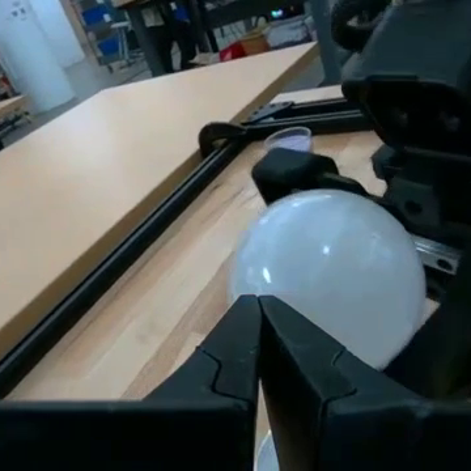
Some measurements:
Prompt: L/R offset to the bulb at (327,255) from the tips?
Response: right 22 millimetres

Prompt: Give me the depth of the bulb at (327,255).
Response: 125 millimetres

